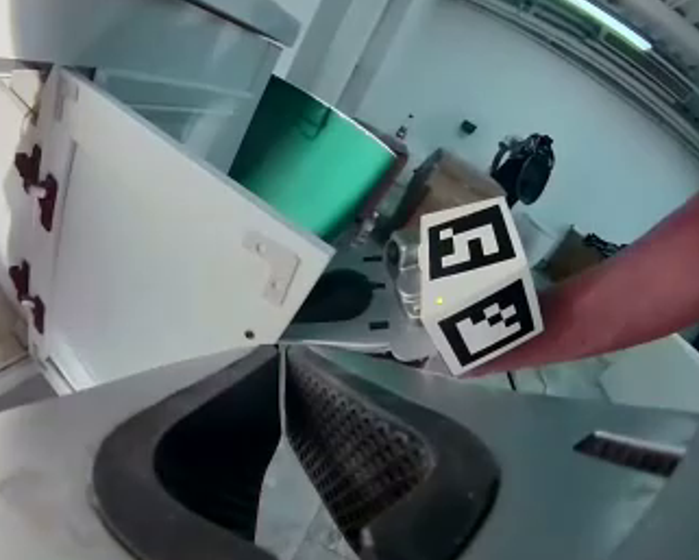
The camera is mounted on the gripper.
[INFO] camera range to point column 338, row 173: 79 centimetres.
[INFO] point column 512, row 336 z-depth: 20 centimetres.
[INFO] point column 292, row 332 distance to camera: 23 centimetres.
[INFO] camera range to point column 205, row 325: 22 centimetres.
[INFO] point column 545, row 14 minus point column 377, row 1 depth: 118 centimetres.
[INFO] point column 499, row 131 depth from viewpoint: 389 centimetres.
[INFO] distance from point column 292, row 332 to point column 545, row 14: 485 centimetres.
[INFO] Distance (point column 205, row 325, point column 499, row 131): 460 centimetres.
